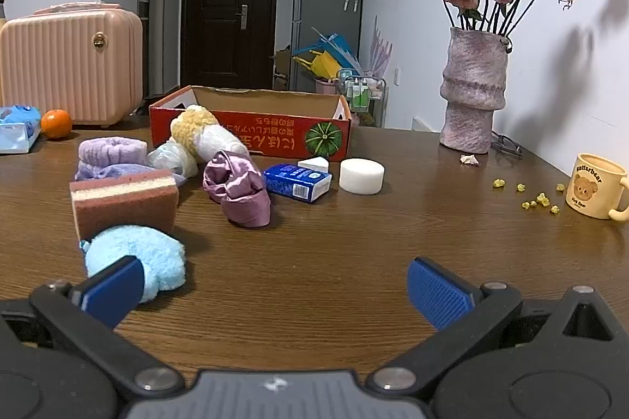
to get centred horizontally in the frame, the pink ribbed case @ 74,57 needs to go right.
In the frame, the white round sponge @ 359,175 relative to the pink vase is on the left.
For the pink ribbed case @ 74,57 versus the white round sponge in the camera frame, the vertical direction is up.
